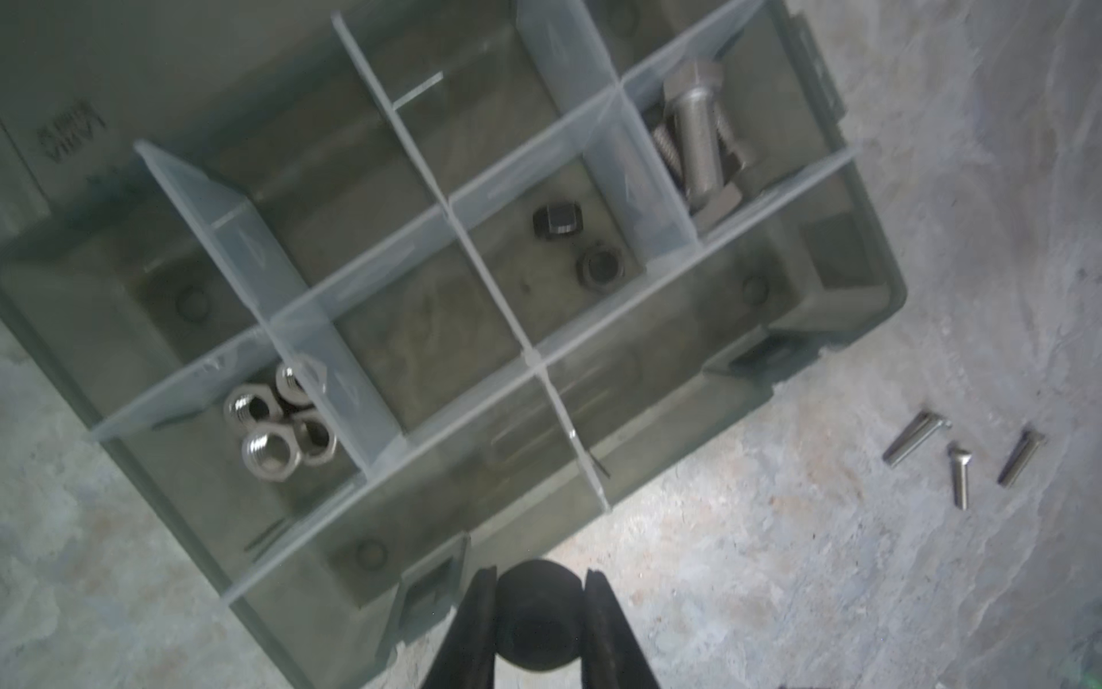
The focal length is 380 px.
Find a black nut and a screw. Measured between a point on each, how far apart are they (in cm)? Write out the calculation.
Black nut: at (557, 221), depth ≈ 17.8 cm
Screw: at (958, 453), depth ≈ 23.0 cm
Difference across the image ≈ 26.8 cm
Depth difference = 23.0 - 17.8 = 5.2 cm
Distance = √(difference across the image² + depth difference²) = √(26.8² + 5.2²) = 27.3 cm
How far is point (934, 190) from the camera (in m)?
0.21
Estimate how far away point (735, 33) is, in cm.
17.1
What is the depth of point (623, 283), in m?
0.20
